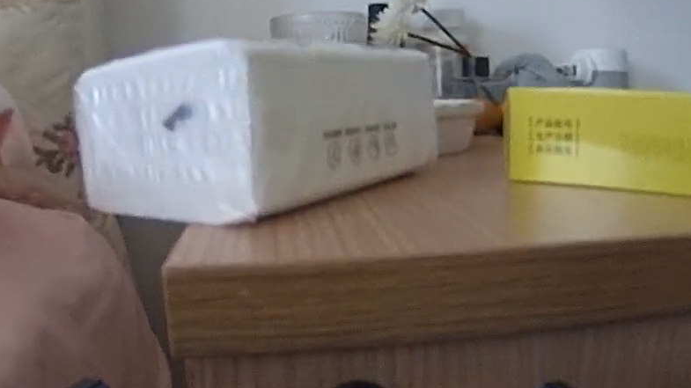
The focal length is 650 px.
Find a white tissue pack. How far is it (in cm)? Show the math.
Pixel: (211, 132)
Endpoints: (246, 41), (267, 213)
Size in the image = √((267 − 246)² + (213 − 41)²) = 173 px
True size ≈ 5.3 cm
Depth = focal length × true size / size in the image = 650 × 5.3 / 173 = 19.9 cm
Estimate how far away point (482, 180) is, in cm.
27.6
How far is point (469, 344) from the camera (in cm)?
18.0
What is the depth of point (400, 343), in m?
0.171
